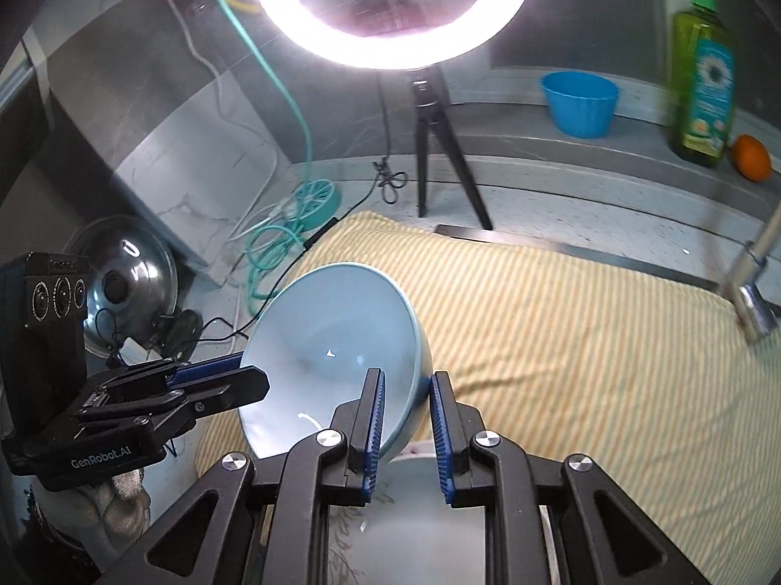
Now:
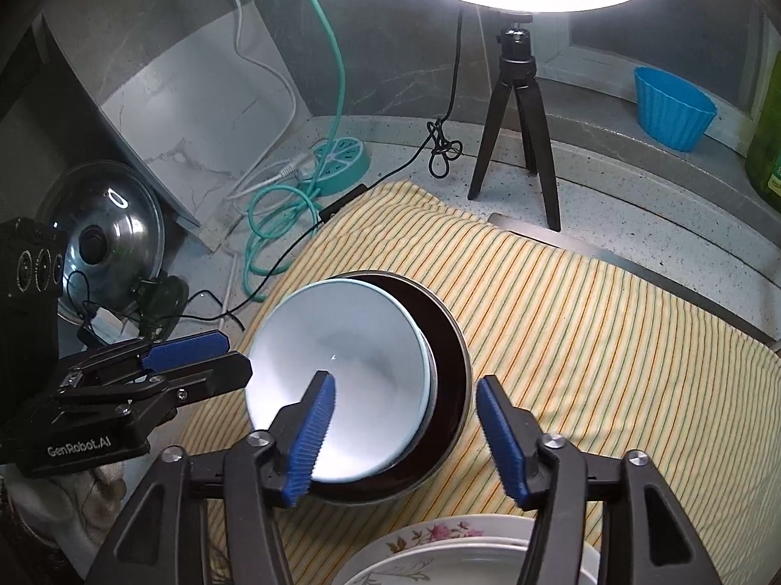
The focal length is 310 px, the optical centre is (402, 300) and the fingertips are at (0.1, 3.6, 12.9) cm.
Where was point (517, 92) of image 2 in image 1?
[432, 127]
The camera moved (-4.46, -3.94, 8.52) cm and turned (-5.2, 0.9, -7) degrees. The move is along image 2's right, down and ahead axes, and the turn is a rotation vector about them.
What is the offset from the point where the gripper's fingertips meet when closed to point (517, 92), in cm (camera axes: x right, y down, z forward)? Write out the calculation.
In image 1: (432, 127)
Lens distortion: too large to triangulate
Estimated depth ≈ 20.5 cm
Right of the camera ≈ 9.8 cm
Down from the camera ≈ -17.6 cm
From the fingertips = (right, down, depth) - fingertips = (9.8, -17.6, 20.5) - (0.1, 3.6, 12.9) = (9.7, -21.2, 7.6) cm
Would closing now pinch that exact spot? no
